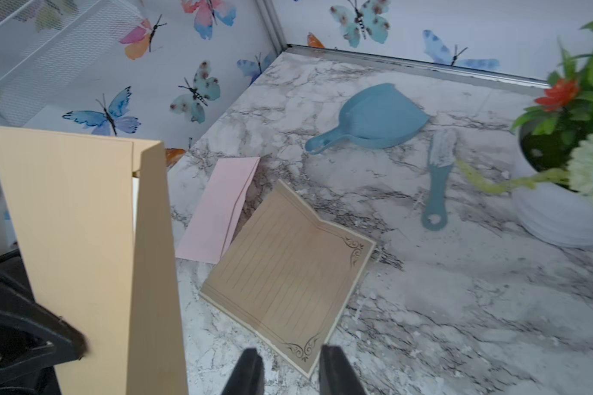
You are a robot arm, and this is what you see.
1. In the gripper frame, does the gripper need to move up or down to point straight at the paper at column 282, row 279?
In the gripper's frame, pointing straight at the paper at column 282, row 279 requires the gripper to move down.
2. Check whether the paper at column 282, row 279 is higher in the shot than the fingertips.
Yes.
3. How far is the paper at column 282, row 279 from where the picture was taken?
The camera is 0.428 meters from the paper at column 282, row 279.
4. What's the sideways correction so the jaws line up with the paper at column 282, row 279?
Roughly 0.003 meters left for the paper at column 282, row 279.
